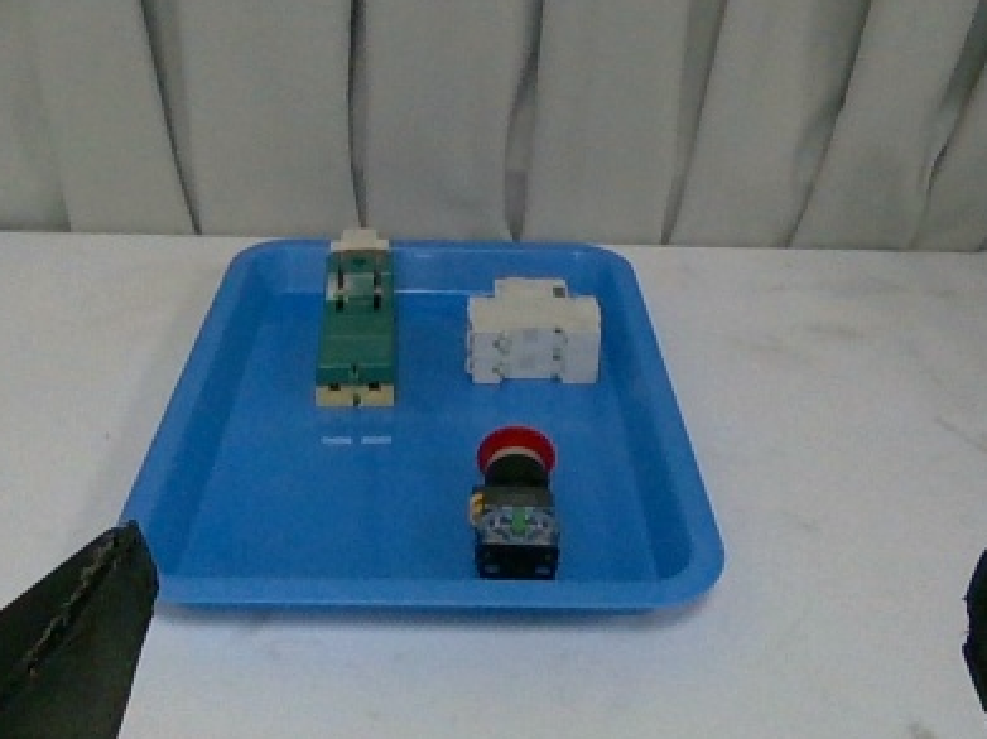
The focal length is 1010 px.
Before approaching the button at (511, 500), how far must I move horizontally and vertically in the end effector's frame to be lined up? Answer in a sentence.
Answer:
The sideways and vertical offset from the gripper's axis to the button at (511, 500) is 1.7 cm right and 22.6 cm down.
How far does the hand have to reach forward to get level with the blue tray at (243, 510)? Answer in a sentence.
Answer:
Ignoring sideways offset, the blue tray at (243, 510) is ahead of the fingertips along the approach axis by 30.7 cm.
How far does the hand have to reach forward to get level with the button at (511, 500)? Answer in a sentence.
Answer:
Ignoring sideways offset, the button at (511, 500) is ahead of the fingertips along the approach axis by 27.6 cm.
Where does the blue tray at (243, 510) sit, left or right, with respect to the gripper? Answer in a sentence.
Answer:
With respect to the fingers, the blue tray at (243, 510) is located on the left.
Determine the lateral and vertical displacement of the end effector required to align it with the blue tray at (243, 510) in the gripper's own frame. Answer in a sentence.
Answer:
To line the gripper up with the blue tray at (243, 510) in its own frame, it should move 11.2 cm left and 25.8 cm down.
